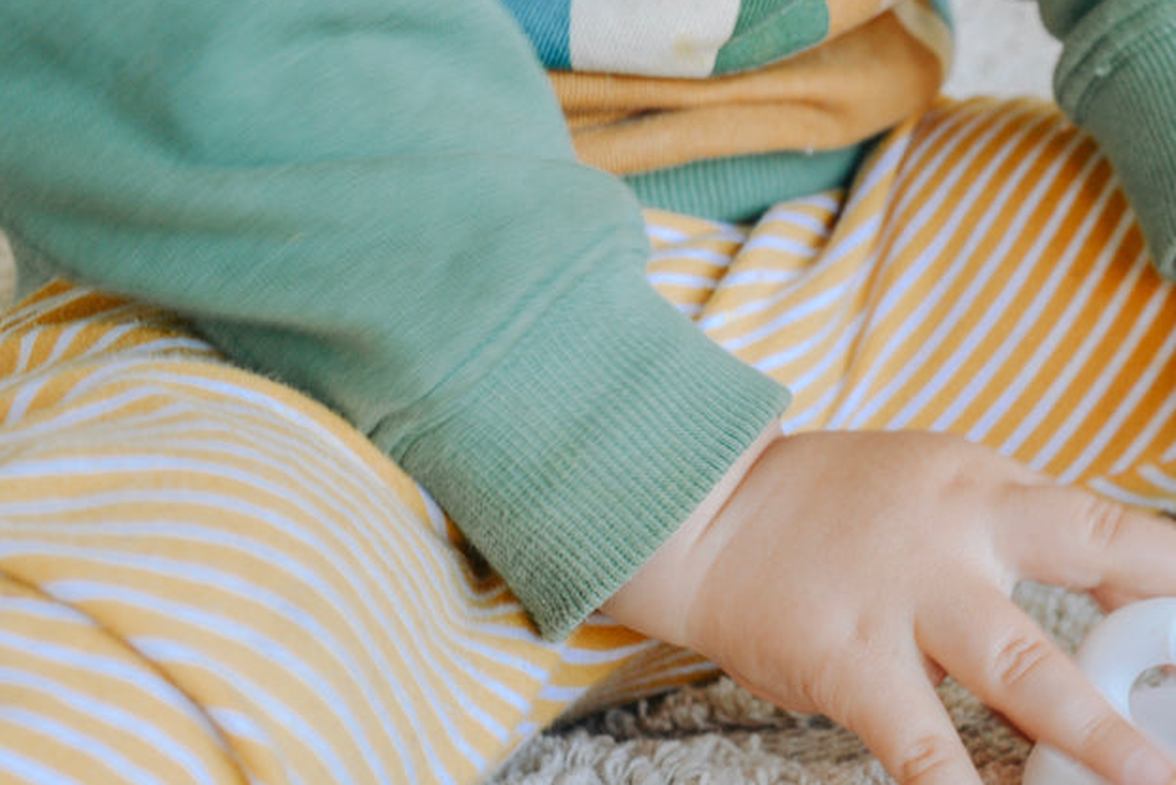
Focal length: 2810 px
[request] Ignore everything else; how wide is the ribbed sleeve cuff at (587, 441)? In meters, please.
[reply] 0.060
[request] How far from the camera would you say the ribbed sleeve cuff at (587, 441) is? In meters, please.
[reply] 0.540
